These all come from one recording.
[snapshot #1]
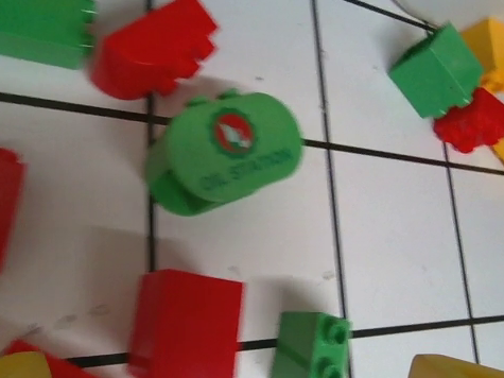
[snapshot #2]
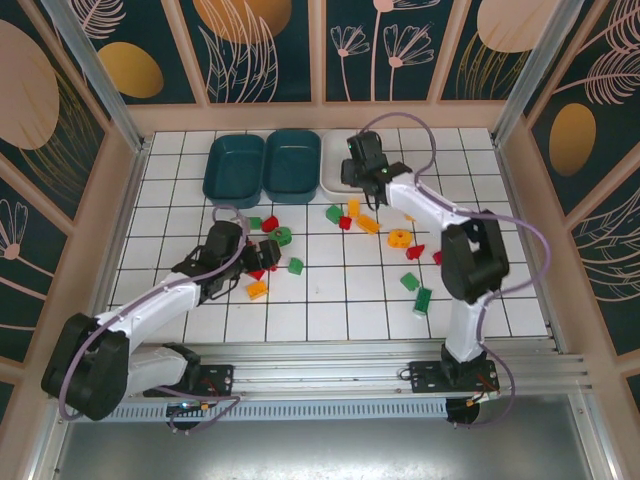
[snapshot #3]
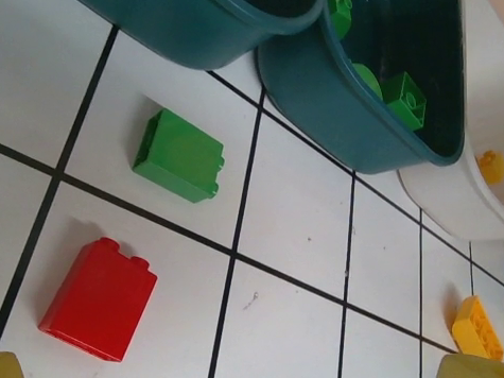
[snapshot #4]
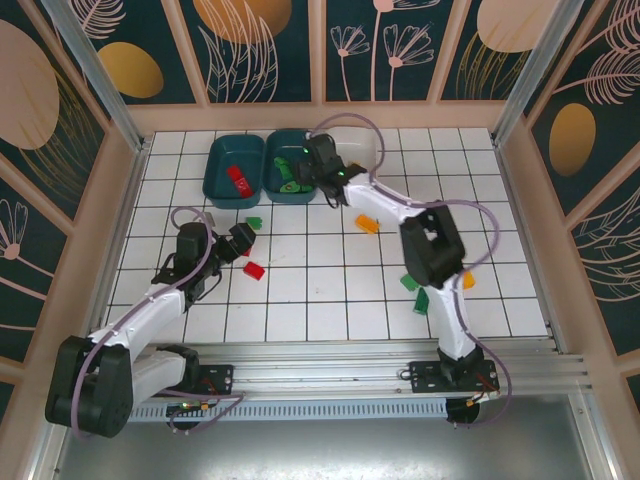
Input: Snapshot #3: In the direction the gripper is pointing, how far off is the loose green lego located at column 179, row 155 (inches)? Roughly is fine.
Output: The loose green lego located at column 179, row 155: 5 in.
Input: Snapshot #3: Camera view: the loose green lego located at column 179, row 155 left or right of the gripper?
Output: That's left.
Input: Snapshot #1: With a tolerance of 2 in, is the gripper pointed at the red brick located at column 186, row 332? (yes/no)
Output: yes
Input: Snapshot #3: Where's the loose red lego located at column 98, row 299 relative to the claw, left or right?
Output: I'm going with left.
